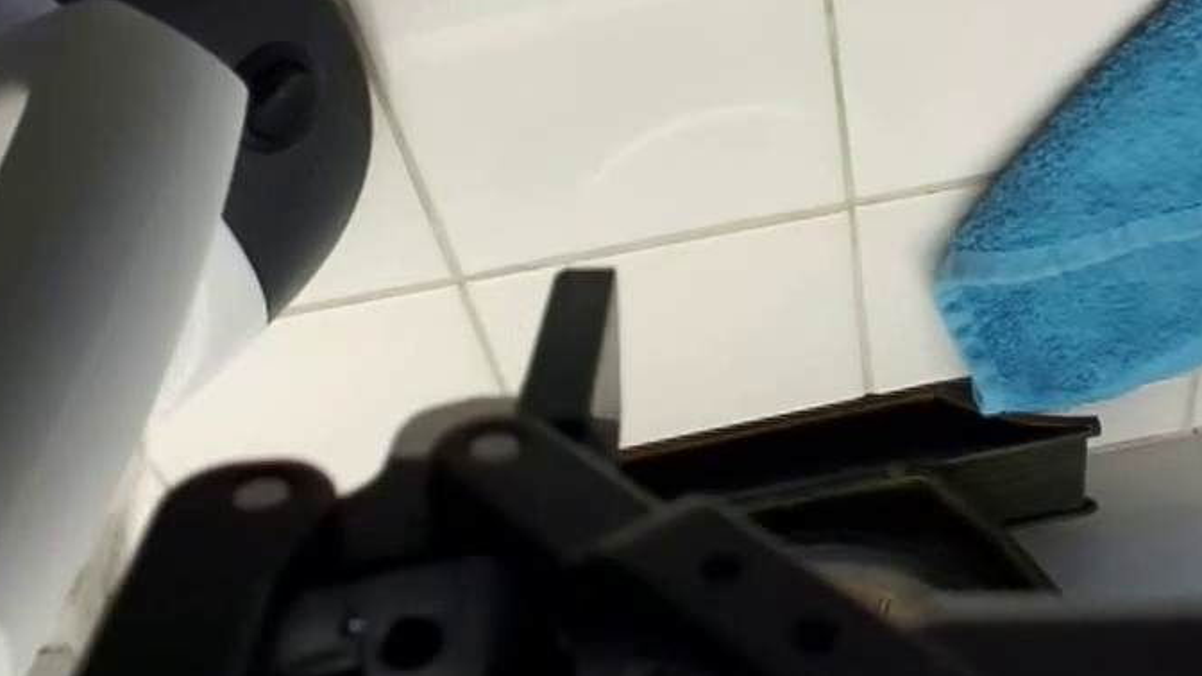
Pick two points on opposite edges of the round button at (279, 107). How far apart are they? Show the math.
Real span ≈ 2.3 cm
Edges: (275, 43), (282, 149)
Apparent span = √((282 - 275)² + (149 - 43)²) = 106 px
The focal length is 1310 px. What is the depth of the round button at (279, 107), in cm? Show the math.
Distance from the camera = focal length · real span / apparent span = 1310 · 2.3 / 106 = 28.4 cm
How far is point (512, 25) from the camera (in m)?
0.314
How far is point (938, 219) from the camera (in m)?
0.378
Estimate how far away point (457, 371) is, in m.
0.398
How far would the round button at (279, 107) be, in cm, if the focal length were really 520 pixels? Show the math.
Distance from the camera = focal length · real span / apparent span = 520 · 2.3 / 106 = 11.3 cm
